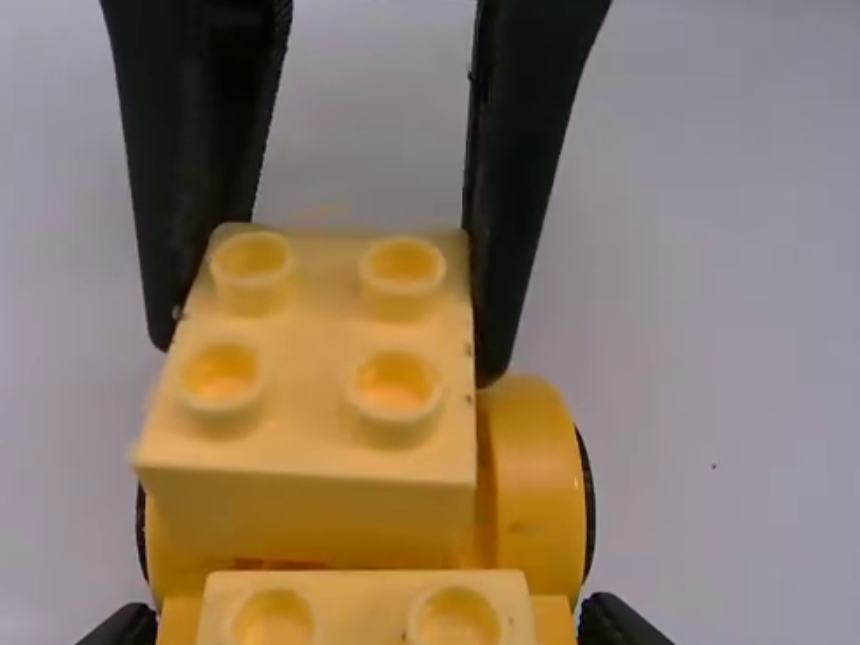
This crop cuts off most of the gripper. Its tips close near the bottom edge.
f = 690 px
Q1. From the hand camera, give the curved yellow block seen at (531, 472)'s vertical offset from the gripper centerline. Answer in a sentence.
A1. Aligning the fingers with the curved yellow block seen at (531, 472), as seen in the wrist camera, takes a vertical move of 0.024 metres up.

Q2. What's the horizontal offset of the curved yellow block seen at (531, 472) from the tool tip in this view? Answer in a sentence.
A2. I need to move sideways to line up with the curved yellow block seen at (531, 472), and the move is 0.021 metres right.

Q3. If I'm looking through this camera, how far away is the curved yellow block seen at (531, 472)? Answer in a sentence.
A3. The picture puts the curved yellow block seen at (531, 472) at a depth of 0.088 metres.

